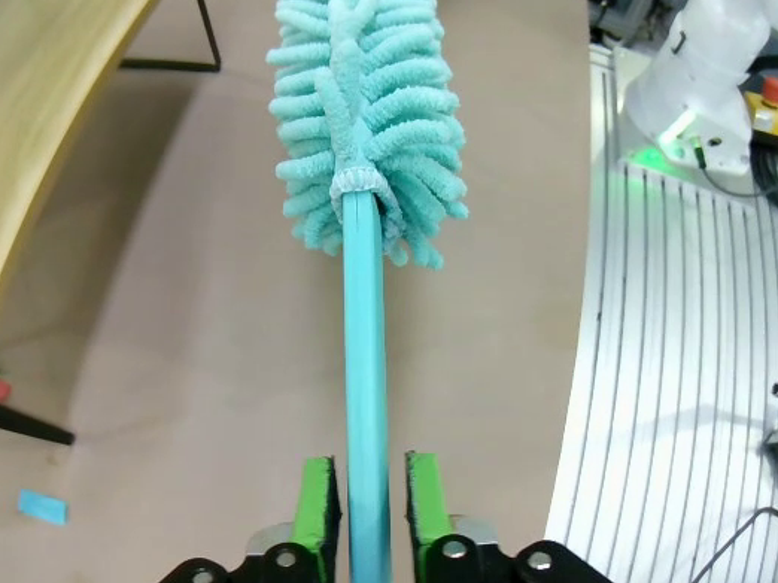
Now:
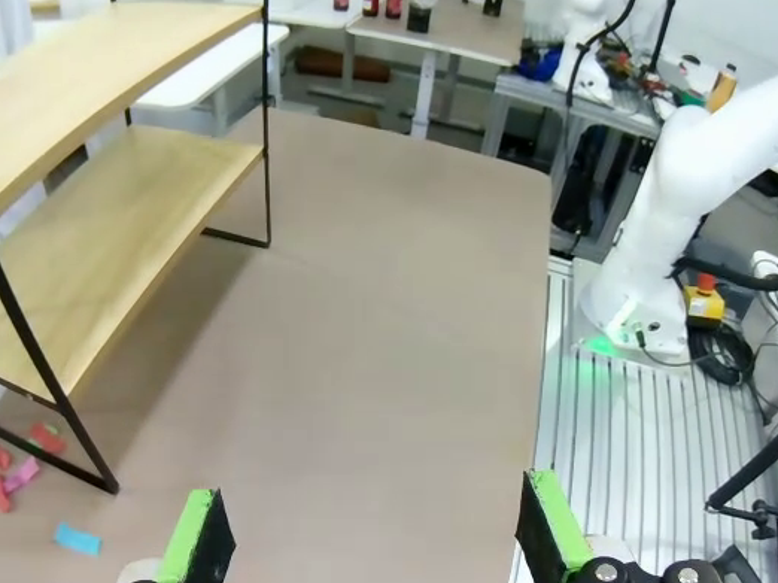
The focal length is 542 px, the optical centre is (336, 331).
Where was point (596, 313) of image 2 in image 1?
[648, 122]
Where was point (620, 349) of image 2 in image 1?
[675, 166]
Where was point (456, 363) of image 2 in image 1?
[480, 209]
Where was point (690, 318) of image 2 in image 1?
[755, 133]
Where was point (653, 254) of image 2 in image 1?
[722, 62]
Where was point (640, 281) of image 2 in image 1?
[702, 89]
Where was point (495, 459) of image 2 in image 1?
[535, 347]
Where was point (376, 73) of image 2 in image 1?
out of view
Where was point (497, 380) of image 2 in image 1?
[534, 232]
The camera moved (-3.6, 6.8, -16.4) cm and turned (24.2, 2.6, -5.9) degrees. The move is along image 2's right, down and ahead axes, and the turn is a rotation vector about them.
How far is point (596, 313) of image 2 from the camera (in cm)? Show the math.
Same point in image 1: (648, 122)
Lens distortion: too large to triangulate
Estimated depth ≈ 87.0 cm
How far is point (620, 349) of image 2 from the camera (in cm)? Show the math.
Same point in image 1: (675, 166)
Lens distortion: too large to triangulate
Estimated depth ≈ 85.0 cm
